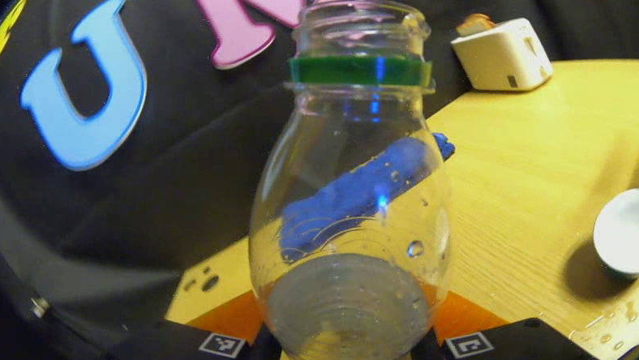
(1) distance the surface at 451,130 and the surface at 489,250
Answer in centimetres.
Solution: ~31.7 cm
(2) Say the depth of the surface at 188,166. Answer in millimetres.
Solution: ~434 mm
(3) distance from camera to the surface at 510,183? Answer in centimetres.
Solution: ~24.7 cm
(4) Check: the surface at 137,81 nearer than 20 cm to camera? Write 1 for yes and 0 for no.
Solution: 0
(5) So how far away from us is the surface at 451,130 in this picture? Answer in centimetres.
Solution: ~43.9 cm
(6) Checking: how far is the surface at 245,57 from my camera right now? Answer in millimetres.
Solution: ~378 mm
